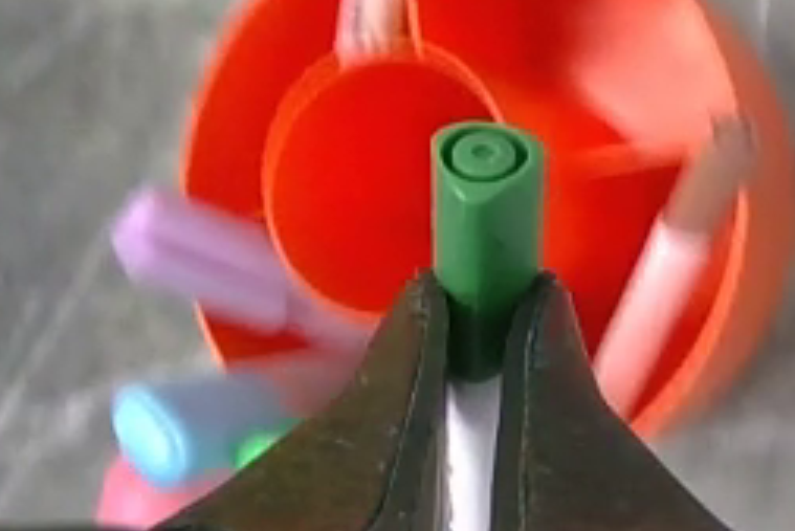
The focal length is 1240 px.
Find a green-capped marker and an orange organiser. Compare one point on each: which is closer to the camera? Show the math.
Green-capped marker: pixel (488, 174), depth ≈ 13.1 cm
Orange organiser: pixel (557, 26), depth ≈ 35.0 cm
Comparison: 13.1 < 35.0
Closer to the camera: green-capped marker
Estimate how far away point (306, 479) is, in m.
0.087
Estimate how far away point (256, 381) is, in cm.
28.7
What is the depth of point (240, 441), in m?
0.266
